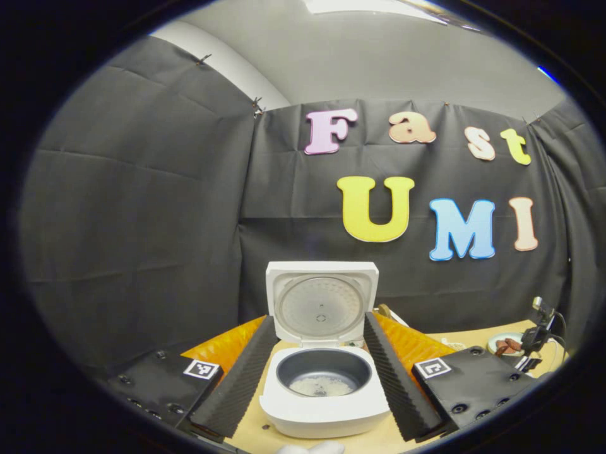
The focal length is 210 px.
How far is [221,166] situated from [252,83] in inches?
76.31

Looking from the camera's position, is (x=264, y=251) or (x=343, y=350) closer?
(x=343, y=350)

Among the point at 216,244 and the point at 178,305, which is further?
the point at 216,244

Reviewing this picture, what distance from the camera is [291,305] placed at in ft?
1.519

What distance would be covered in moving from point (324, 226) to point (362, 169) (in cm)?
37.0

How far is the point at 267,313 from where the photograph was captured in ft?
3.247

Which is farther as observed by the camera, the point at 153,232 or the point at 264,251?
the point at 264,251

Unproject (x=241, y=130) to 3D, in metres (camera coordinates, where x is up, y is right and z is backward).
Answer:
(0.668, -0.392, -1.076)

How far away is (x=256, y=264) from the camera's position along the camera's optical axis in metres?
1.039

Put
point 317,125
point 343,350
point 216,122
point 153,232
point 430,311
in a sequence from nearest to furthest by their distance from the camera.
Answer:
point 343,350 < point 153,232 < point 430,311 < point 216,122 < point 317,125

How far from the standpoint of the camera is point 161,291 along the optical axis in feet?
1.999

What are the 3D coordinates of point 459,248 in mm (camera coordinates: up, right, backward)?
(-111, 716, -724)

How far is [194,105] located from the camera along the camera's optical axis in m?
0.719

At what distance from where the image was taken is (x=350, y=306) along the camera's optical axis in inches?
18.05

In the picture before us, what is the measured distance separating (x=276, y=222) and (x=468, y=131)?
123.8cm

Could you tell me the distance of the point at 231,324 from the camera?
35.99 inches

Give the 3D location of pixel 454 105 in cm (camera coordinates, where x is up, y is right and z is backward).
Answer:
(87.0, 91.1, -75.3)

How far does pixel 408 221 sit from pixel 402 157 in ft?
1.221

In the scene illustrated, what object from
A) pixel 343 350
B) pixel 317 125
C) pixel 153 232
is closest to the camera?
pixel 343 350

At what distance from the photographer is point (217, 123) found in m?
0.891

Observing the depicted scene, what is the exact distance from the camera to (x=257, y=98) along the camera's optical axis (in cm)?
122.5

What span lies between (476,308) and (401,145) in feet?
3.396

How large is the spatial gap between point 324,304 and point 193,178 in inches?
31.27
